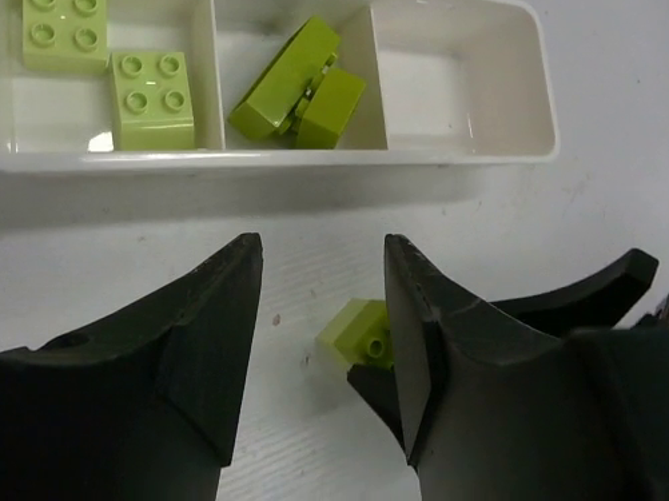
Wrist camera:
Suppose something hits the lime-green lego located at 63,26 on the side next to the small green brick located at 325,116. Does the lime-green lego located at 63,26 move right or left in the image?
left
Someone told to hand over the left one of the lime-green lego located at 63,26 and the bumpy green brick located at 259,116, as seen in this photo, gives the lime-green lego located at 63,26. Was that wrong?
no
